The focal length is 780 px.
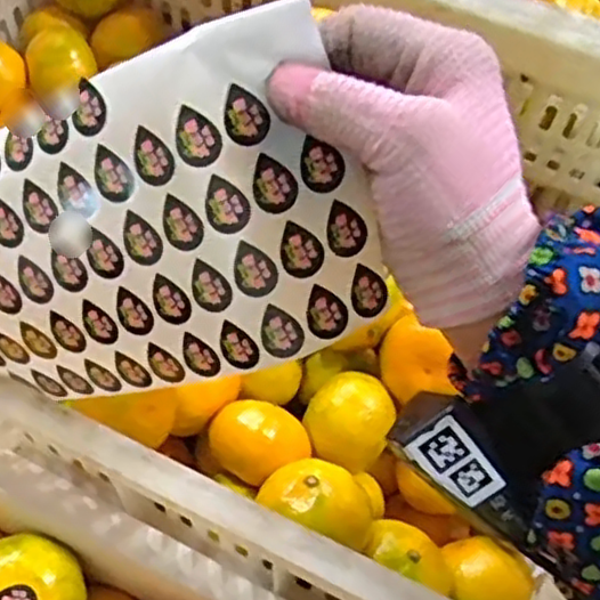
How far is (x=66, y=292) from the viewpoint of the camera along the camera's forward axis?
1.112ft

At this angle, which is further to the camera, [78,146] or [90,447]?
[90,447]

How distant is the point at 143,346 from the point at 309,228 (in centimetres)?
9.3

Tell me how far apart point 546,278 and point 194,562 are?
0.253 meters

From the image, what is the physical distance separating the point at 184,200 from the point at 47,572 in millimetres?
224

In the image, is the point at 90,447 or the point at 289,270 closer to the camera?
the point at 289,270

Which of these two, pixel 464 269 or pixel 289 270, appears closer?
pixel 464 269

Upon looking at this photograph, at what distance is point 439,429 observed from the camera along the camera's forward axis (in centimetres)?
30.0

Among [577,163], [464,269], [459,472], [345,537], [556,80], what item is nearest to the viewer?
[464,269]

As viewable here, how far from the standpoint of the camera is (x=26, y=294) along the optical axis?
0.346m

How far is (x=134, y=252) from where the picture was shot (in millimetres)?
321

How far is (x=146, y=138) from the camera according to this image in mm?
303

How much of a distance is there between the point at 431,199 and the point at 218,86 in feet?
0.301

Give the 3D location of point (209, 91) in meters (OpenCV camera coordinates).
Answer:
(-0.034, -0.077, 0.296)

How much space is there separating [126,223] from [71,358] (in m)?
0.083

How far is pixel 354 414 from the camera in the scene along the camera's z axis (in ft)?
1.593

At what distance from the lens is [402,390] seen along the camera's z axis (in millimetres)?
495

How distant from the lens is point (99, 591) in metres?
0.444

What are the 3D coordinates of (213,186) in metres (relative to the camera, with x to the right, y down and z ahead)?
(-0.033, -0.044, 0.304)

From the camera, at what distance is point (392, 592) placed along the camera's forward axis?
0.340m

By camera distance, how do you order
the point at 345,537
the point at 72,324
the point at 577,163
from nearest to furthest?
the point at 72,324, the point at 345,537, the point at 577,163

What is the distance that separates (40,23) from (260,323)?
46.9 centimetres

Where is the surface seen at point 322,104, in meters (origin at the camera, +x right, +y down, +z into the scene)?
(0.008, -0.068, 0.281)
